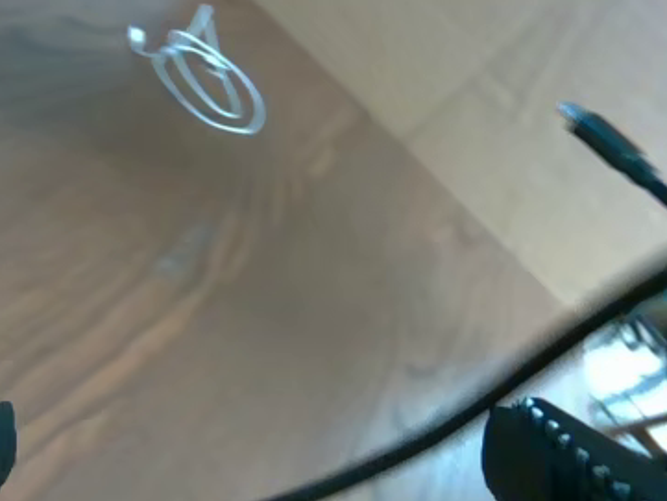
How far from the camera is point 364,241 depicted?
0.676 metres

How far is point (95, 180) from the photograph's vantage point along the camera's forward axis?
446 mm

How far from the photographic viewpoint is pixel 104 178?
1.492ft

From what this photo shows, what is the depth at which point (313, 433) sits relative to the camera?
45.6 centimetres

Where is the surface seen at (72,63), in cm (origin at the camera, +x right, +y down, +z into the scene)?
(-23.5, -16.8, 50.8)

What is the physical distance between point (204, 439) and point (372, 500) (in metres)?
0.148

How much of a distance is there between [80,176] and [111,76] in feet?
0.480

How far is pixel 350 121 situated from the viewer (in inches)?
33.25

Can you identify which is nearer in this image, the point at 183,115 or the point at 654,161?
the point at 183,115

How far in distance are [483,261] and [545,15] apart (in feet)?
1.078

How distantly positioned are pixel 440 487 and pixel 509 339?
0.295 metres

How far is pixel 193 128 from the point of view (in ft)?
1.896

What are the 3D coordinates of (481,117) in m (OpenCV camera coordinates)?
(0.204, -0.188, 0.868)

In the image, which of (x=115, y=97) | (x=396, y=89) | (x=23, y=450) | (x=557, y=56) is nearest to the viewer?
(x=23, y=450)

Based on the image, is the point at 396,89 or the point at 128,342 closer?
the point at 128,342

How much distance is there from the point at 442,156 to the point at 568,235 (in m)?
0.211

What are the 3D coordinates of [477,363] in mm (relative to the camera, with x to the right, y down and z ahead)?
(154, 122, 688)

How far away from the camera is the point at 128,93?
0.539m

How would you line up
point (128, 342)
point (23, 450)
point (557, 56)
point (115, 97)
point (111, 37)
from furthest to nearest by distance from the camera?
point (557, 56), point (111, 37), point (115, 97), point (128, 342), point (23, 450)

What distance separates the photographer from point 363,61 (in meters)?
0.874

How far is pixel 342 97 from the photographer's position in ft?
2.887

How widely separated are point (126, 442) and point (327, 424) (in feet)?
0.568

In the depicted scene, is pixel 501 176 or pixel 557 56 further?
pixel 501 176
